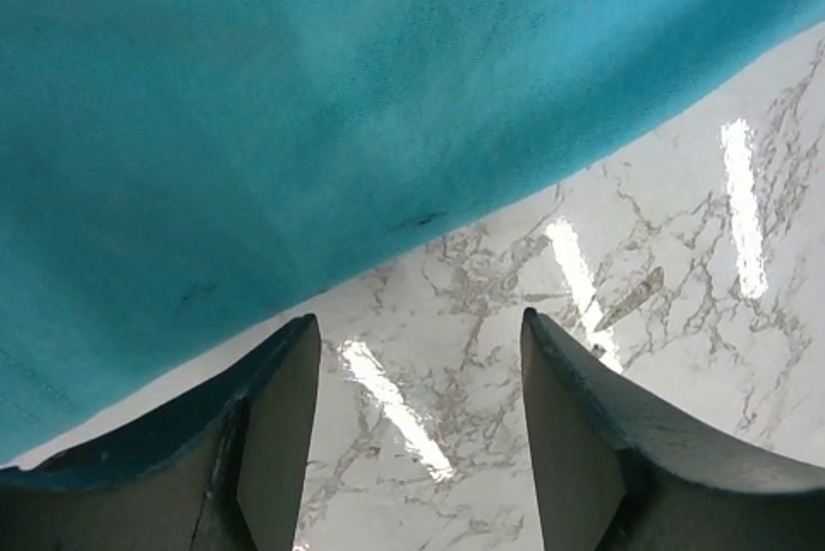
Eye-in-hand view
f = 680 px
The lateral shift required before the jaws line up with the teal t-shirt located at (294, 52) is 1 inch left.
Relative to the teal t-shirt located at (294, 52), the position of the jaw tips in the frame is lower.
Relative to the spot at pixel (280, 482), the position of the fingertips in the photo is higher.
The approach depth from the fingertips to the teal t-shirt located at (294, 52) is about 1 inch.
